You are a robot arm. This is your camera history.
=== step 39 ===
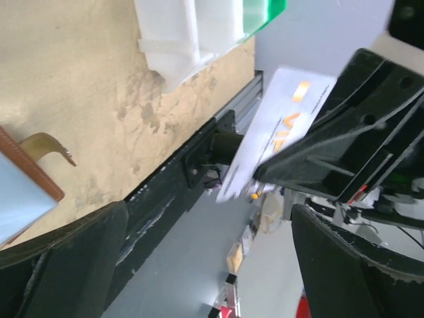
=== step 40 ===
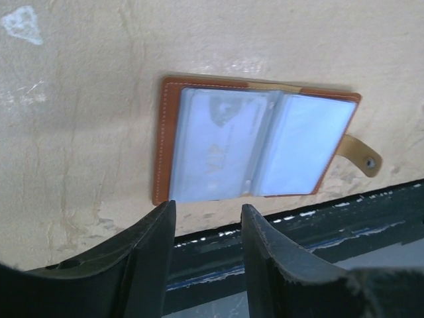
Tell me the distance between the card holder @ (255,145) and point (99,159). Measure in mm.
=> Roughly 112 mm in a straight line.
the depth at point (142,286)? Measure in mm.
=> Roughly 84 mm.
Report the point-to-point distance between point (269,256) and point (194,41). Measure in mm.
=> That's roughly 135 mm.
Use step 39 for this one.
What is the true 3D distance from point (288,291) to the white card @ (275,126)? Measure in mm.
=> The distance is about 931 mm.
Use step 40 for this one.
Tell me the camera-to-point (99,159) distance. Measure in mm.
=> 194 mm from the camera.
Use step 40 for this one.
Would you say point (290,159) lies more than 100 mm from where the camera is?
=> Yes
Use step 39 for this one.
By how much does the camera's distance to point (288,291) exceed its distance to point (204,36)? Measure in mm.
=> Estimated 533 mm.
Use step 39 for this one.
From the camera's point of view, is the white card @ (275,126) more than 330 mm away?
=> No
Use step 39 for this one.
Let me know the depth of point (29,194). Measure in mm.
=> Roughly 226 mm.
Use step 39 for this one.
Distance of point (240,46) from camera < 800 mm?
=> Yes
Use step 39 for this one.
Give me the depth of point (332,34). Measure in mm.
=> About 599 mm.
